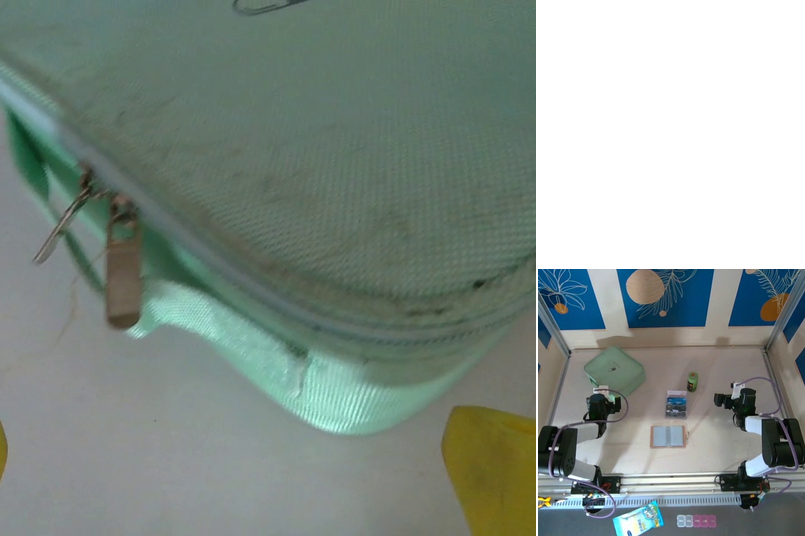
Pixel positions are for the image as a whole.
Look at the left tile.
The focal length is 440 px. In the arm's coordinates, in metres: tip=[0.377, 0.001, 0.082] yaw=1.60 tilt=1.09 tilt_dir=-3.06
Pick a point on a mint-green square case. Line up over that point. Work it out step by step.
Mint-green square case: pixel (326, 167)
Where the gripper would land: (244, 488)
Offset right in the picture ≈ 0.029 m
Offset up in the picture ≈ 0.053 m
Picture right, in the arm's axes = (cos(yaw), sin(yaw)) = (cos(1.60), sin(1.60)) = (-0.029, 1.000)
Picture up, in the arm's axes = (-sin(yaw), cos(yaw)) = (-1.000, -0.029)
Move = offset right * picture right + offset up * picture up = 0.029 * (-0.029, 1.000) + 0.053 * (-1.000, -0.029) = (-0.054, 0.027) m
Goal = tip + move = (0.377, 0.001) + (-0.054, 0.027) = (0.323, 0.028) m
Length of the move = sqrt((-0.054)^2 + 0.027^2) = 0.060 m
Lined up to begin with (within 0.02 m)? 0.060 >= 0.02, so no
